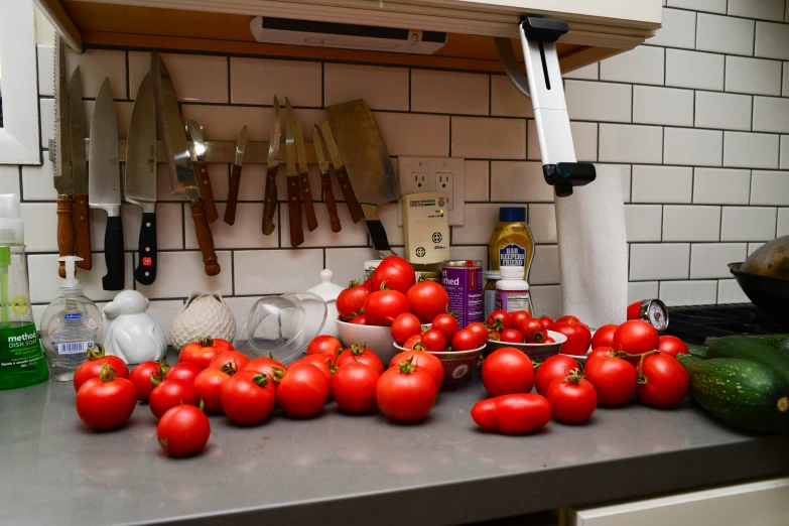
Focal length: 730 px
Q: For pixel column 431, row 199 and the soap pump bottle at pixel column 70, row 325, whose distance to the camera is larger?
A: pixel column 431, row 199
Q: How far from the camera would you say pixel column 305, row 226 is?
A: 124 cm
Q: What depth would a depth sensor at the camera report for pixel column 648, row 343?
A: 94 cm
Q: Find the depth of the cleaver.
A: 123 cm
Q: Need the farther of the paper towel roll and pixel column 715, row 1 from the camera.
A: pixel column 715, row 1
